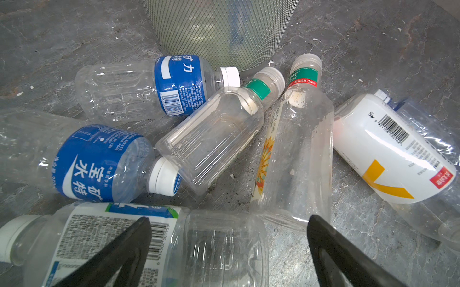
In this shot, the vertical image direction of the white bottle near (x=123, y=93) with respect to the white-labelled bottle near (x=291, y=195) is up.
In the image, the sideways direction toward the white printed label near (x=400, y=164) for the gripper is right.
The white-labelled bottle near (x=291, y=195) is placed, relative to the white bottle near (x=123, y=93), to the right in this shot.
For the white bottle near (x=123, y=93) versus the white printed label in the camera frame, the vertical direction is up.
